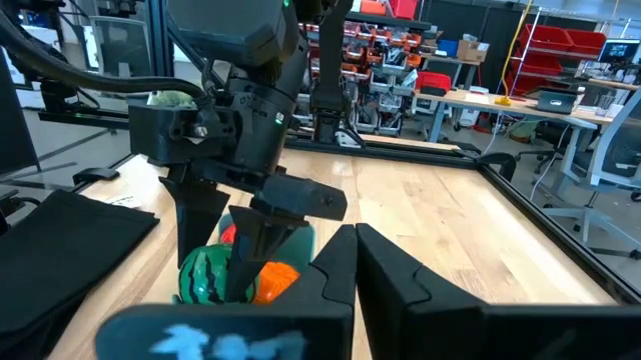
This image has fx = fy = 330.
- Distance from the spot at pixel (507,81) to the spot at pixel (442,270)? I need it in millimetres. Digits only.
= 4066
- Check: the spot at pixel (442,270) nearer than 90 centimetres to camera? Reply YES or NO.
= YES
